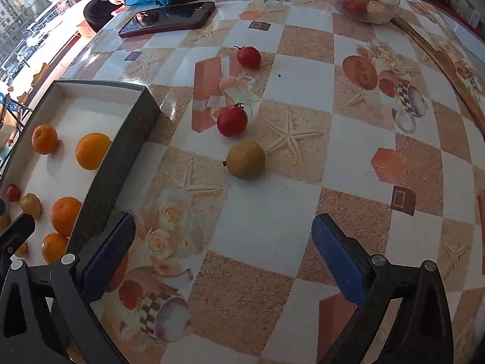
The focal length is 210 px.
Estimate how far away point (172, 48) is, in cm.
24.2
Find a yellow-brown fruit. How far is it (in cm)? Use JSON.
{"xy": [246, 159], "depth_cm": 13.5}
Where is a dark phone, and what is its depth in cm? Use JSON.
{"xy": [168, 19], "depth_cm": 26.9}
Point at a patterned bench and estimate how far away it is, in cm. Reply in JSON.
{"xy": [341, 138], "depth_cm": 14.9}
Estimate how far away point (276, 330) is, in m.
0.10
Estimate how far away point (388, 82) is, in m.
0.16
